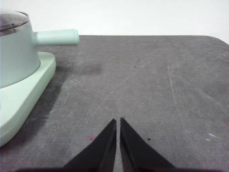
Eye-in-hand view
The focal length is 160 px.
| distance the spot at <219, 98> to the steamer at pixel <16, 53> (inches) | 15.6 |
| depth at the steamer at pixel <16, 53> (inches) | 10.2 |
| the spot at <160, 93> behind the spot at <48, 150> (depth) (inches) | 4.8 |
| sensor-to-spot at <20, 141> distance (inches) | 9.6 |
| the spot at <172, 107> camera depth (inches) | 12.4 |
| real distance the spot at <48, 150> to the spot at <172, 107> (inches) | 8.9 |
